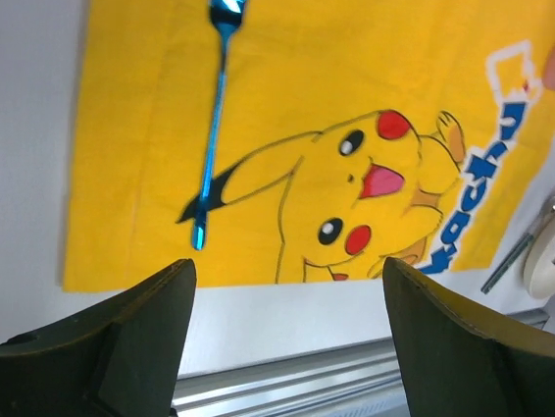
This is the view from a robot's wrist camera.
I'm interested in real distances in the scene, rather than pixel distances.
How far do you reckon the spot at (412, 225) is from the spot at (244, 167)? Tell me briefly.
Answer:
226 mm
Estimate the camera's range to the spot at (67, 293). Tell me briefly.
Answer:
267 mm from the camera.
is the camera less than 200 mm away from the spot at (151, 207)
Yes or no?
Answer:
no
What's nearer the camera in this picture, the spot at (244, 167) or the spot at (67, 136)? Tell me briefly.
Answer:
The spot at (67, 136) is closer to the camera.
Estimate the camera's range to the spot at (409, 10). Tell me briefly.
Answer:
Roughly 303 mm.
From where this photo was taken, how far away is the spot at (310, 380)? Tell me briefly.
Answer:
Depth: 463 mm.
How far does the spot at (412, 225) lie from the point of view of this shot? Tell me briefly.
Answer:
It's 426 mm away.
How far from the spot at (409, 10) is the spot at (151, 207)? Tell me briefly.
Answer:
Approximately 251 mm.
